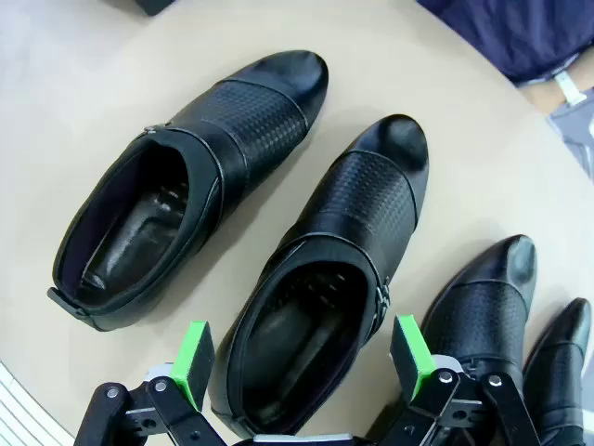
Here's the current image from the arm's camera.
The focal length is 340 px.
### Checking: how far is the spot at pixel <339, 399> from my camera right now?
Close to 25.3 cm.

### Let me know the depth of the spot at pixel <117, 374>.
I'd estimate 22.9 cm.

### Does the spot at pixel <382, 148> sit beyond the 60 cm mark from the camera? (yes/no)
no

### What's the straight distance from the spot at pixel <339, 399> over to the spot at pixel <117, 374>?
About 18.3 cm, straight-line.

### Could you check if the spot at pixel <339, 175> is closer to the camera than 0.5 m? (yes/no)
yes

